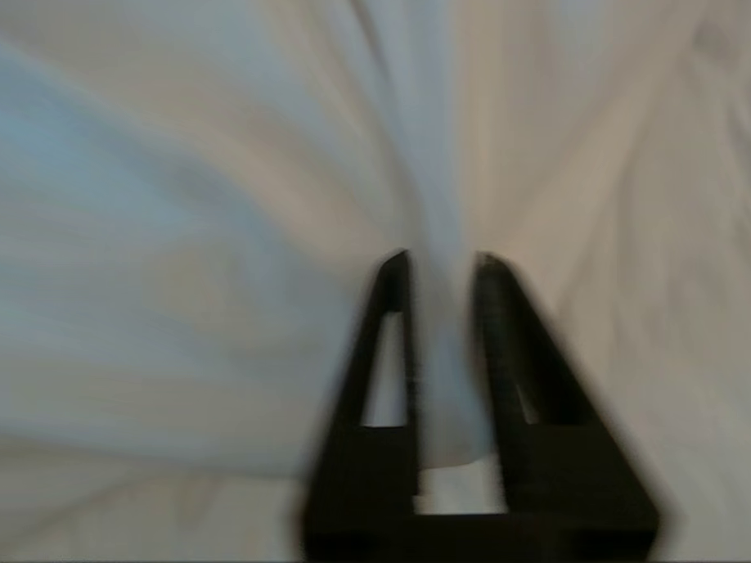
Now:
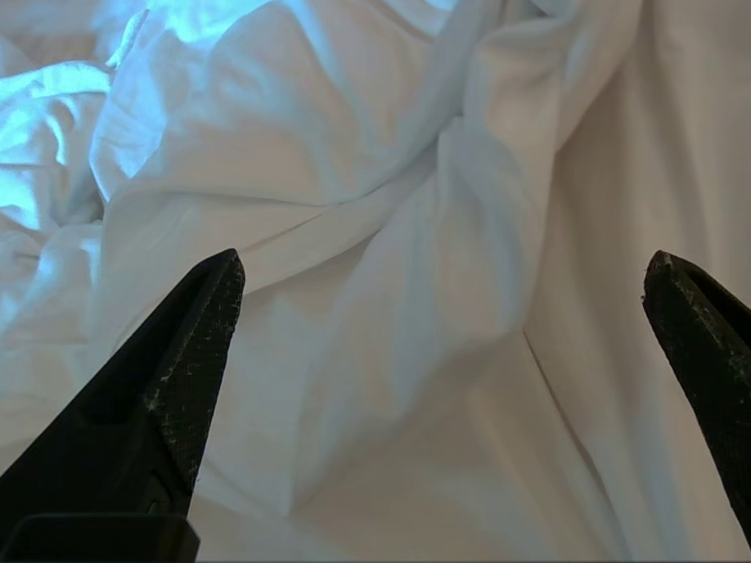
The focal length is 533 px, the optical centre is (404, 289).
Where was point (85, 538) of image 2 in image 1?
on the gripper
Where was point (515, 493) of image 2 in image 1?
[285, 85]
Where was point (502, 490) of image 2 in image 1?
[270, 79]
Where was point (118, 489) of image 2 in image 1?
on the gripper
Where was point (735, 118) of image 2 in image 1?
out of view
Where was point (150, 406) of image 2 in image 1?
on the gripper
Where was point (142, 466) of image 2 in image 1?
on the gripper
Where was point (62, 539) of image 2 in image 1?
on the gripper
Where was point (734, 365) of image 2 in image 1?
on the gripper
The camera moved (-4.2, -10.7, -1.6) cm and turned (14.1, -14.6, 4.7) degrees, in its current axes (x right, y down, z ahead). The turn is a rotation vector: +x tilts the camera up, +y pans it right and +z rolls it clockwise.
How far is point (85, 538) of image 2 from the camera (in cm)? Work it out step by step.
Same point in image 1: it moves with the camera, so can't triangulate
Depth by eye: about 5.9 cm
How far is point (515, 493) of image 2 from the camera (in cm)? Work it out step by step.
Same point in image 1: (285, 85)
Lens distortion: small
With the camera's turn undone = (285, 85) rotated by (-14.1, 14.6, -4.7) degrees = (416, 233)
Parallax in y = 233 - 493 = -260 px
Pixels from centre = 233 - 289 = -56 px
Depth = (focal length * move down - pixels from centre * move ahead) / parallax = (533 * (-10.7) - (-56) * (-1.6)) / (-260) = (-5703.1 - 89.6) / (-260) = -5792.7 / (-260) = 22.3 cm
